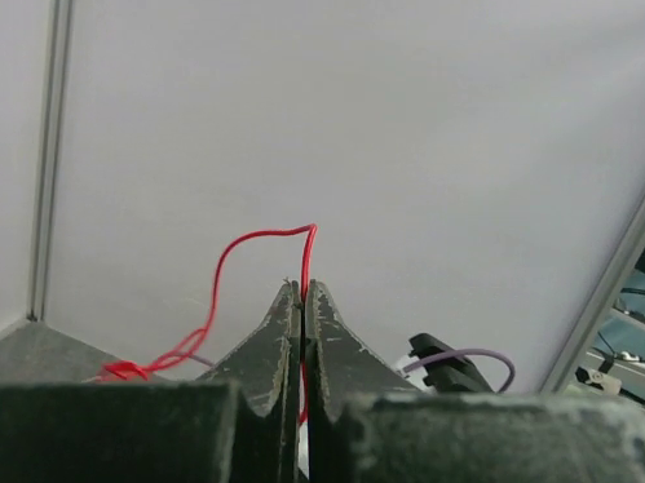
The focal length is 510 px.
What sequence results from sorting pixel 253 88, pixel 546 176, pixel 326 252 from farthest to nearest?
pixel 326 252
pixel 253 88
pixel 546 176

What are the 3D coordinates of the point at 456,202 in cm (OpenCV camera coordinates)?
(21.7, -6.4, 82.5)

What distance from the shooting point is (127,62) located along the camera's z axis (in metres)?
0.89

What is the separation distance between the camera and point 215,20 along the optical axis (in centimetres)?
82.6

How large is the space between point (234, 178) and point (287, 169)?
0.10 metres

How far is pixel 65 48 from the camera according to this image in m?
0.91

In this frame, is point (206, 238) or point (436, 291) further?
point (206, 238)

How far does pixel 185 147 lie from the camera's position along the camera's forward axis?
35.78 inches

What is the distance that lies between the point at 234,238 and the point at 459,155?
0.42m

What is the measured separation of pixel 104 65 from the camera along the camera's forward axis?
2.948 feet

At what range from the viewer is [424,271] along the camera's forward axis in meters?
0.87

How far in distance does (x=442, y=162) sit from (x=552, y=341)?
1.166ft

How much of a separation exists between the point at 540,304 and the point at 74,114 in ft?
2.98

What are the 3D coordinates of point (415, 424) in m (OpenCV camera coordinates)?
(0.006, 0.012, 0.033)

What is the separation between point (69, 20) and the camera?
0.89m

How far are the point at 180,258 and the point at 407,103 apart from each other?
51.6cm

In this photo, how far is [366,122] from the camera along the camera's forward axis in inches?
32.26

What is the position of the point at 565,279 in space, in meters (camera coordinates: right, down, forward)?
(0.390, 0.061, 0.822)

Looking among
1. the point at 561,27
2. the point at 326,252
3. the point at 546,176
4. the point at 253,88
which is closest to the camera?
the point at 561,27

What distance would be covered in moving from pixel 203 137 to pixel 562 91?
58.6 cm

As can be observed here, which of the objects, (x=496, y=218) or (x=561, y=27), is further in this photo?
(x=496, y=218)

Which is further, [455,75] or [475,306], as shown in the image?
[475,306]

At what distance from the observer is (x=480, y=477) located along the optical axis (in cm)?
3.1
